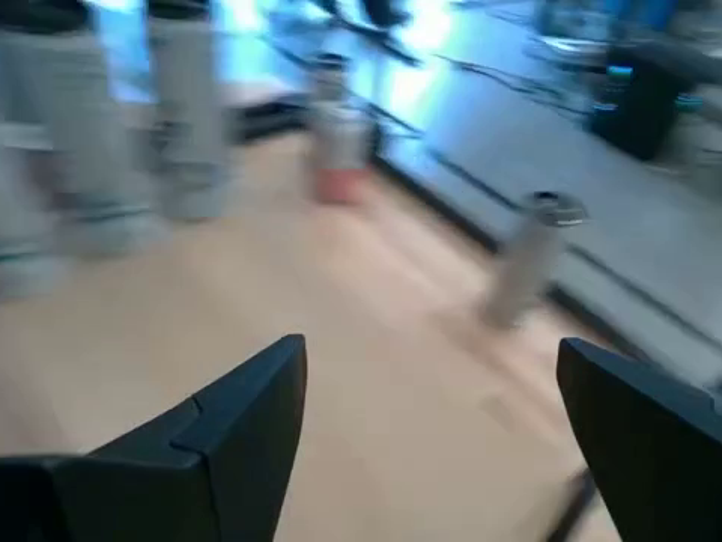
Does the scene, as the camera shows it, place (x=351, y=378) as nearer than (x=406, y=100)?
Yes

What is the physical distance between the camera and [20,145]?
0.29 m

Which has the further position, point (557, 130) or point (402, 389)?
point (557, 130)

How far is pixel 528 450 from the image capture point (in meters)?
0.45

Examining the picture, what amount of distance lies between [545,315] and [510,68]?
3.25 meters

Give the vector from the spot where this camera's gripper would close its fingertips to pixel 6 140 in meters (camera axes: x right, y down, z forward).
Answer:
(-0.209, -0.088, 0.167)

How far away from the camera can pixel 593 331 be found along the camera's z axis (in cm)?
56.4

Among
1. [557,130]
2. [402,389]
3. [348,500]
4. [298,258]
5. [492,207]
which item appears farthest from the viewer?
[557,130]

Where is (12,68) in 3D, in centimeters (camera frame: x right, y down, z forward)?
(-18.3, -10.7, 27.0)

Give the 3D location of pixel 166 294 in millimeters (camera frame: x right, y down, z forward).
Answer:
(-140, 17, 364)

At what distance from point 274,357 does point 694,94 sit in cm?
307.3

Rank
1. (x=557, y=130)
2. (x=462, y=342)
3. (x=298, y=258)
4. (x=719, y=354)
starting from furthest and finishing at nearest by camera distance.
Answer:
(x=557, y=130) > (x=719, y=354) > (x=298, y=258) > (x=462, y=342)

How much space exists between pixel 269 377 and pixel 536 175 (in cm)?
258.6

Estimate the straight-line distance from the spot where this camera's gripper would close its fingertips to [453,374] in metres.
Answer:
0.41

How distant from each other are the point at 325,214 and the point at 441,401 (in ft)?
1.00

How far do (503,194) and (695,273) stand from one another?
91.6 centimetres

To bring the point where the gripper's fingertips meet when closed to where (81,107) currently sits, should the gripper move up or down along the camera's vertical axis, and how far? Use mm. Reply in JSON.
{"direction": "up", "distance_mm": 110}

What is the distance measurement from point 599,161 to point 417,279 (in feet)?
8.10

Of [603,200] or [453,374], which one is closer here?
[453,374]

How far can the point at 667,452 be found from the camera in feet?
0.22

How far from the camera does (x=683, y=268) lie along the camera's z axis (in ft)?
6.70

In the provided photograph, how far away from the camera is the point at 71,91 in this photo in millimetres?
276

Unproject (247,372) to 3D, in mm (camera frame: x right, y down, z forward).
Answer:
(-20, 18, 87)

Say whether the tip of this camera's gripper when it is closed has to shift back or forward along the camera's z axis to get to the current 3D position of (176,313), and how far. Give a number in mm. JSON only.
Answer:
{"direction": "forward", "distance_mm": 251}

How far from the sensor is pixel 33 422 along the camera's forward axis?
426mm

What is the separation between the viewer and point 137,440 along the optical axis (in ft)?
0.21

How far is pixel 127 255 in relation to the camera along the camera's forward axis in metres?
0.37
